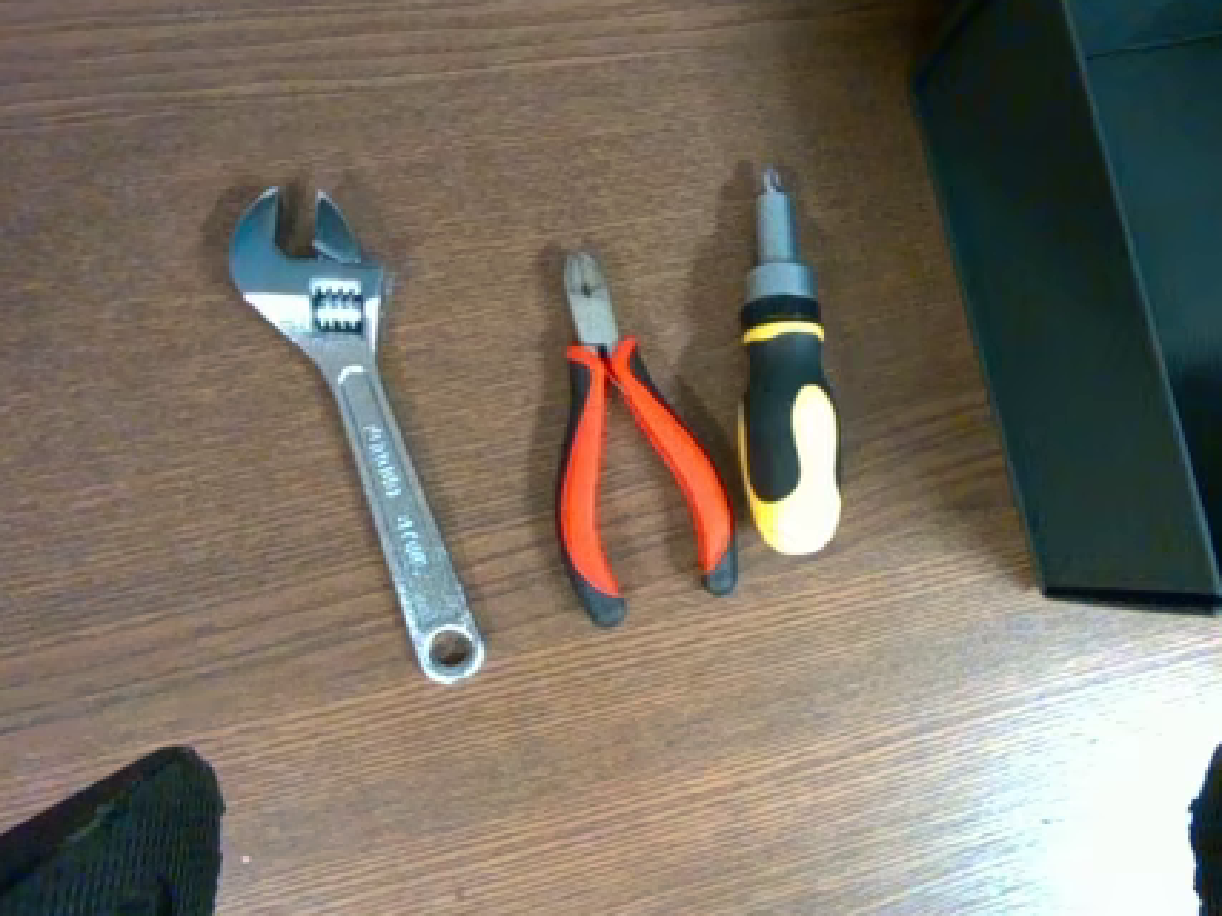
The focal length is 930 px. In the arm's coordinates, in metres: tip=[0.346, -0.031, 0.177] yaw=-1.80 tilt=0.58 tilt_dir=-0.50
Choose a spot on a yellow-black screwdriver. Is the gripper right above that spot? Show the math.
Yellow-black screwdriver: pixel (788, 416)
Spot straight below the gripper: (616, 647)
Error right in the image ≈ 0.047 m
Error up in the image ≈ 0.068 m
Image right, in the arm's axes = (cos(yaw), sin(yaw)) = (cos(-1.80), sin(-1.80)) = (-0.227, -0.974)
Image up, in the arm's axes = (-sin(yaw), cos(yaw)) = (0.974, -0.227)
Move = error right × image right + error up × image up = 0.047 × (-0.227, -0.974) + 0.068 × (0.974, -0.227) = (0.056, -0.061) m
New position = tip + move = (0.346, -0.031) + (0.056, -0.061) = (0.402, -0.092) m
Distance to move = √(0.056² + (-0.061)²) = 0.083 m
Lined up (within 0.02 m)? 0.083 ≥ 0.02, so no
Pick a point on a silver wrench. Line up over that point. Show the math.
Silver wrench: pixel (316, 296)
Spot straight below the gripper: (616, 647)
Error right in the image ≈ -0.087 m
Error up in the image ≈ 0.100 m
Image right, in the arm's axes = (cos(yaw), sin(yaw)) = (cos(-1.80), sin(-1.80)) = (-0.227, -0.974)
Image up, in the arm's axes = (-sin(yaw), cos(yaw)) = (0.974, -0.227)
Move = error right × image right + error up × image up = -0.087 × (-0.227, -0.974) + 0.100 × (0.974, -0.227) = (0.117, 0.062) m
New position = tip + move = (0.346, -0.031) + (0.117, 0.062) = (0.463, 0.031) m
Distance to move = √(0.117² + 0.062²) = 0.132 m
Lined up before moving (within 0.02 m)? 0.132 ≥ 0.02, so no
